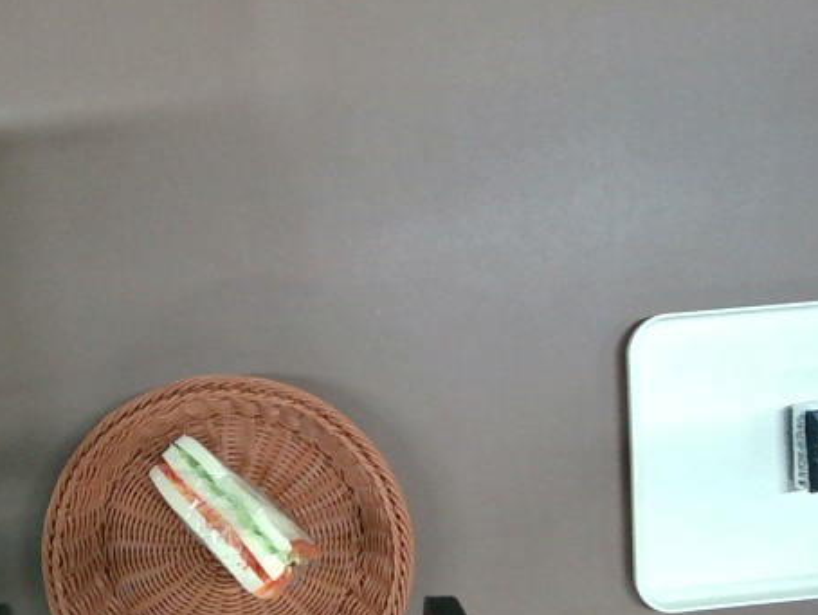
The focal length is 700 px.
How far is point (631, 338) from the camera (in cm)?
59.9
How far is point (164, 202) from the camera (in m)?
0.58
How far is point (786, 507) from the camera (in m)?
0.61
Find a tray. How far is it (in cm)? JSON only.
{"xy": [714, 473], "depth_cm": 61.0}
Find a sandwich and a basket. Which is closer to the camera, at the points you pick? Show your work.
Sandwich: at (233, 518), depth ≈ 50.9 cm
Basket: at (109, 597), depth ≈ 58.7 cm
Depths: 50.9 < 58.7
Answer: sandwich
